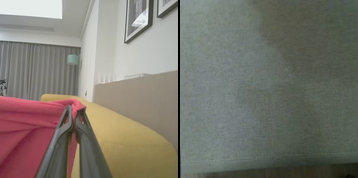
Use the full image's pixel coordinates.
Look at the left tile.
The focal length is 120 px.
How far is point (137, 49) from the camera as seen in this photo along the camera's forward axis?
124.1 centimetres

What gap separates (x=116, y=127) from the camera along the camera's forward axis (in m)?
0.42

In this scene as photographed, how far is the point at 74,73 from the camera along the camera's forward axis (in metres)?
3.62

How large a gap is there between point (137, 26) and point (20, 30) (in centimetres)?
335.0

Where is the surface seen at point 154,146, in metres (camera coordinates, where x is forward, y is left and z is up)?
(0.368, -0.192, -0.169)

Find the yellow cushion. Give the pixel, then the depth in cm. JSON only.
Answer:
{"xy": [124, 138], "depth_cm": 37.2}

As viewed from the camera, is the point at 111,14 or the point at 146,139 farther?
the point at 111,14

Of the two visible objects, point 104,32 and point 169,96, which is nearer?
point 169,96

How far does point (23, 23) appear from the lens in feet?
9.84

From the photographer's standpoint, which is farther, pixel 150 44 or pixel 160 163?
pixel 150 44

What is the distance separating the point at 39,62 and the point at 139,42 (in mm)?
2934

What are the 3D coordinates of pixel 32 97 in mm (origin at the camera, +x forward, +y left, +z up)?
(3326, 1634, -226)

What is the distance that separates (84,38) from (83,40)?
16.6 cm

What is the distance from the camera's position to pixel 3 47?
10.674ft

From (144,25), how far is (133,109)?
774 mm

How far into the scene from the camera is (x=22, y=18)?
2803 millimetres

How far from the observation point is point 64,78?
3.55 m

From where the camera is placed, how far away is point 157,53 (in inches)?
38.79
